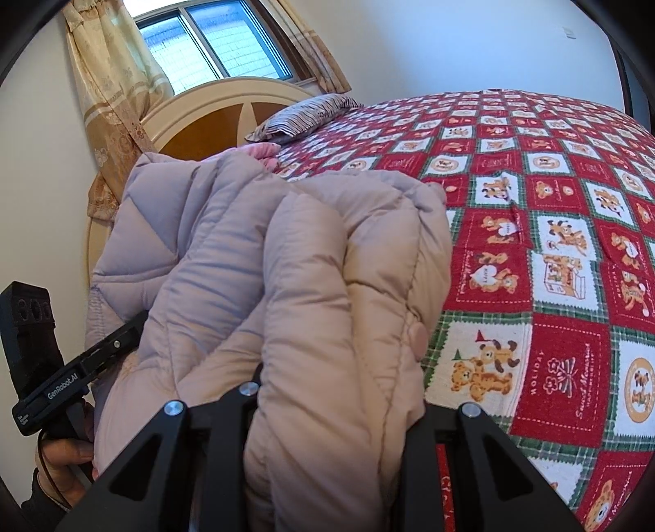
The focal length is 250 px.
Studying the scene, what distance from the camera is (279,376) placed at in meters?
0.07

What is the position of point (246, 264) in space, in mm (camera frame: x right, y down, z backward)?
(-36, -8, -120)

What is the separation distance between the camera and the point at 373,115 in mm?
913

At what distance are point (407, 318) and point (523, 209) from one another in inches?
10.59

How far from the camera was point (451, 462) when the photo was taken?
5.6cm

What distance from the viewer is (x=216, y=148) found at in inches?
41.84

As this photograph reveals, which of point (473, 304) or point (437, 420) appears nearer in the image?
point (437, 420)

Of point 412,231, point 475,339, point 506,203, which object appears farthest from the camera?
point 506,203

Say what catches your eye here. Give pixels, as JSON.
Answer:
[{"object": "red teddy-bear bedspread", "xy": [552, 246]}]

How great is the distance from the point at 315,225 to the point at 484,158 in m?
0.41

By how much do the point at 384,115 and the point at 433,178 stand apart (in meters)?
0.70

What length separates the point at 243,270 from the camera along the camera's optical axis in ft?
0.39

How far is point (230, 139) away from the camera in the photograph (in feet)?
3.61

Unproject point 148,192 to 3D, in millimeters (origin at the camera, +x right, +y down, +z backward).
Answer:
(-125, -63, -144)

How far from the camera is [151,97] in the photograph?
0.74 m

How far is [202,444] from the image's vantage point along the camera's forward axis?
0.205ft

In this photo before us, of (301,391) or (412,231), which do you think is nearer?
(301,391)

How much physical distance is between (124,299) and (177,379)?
0.10 meters
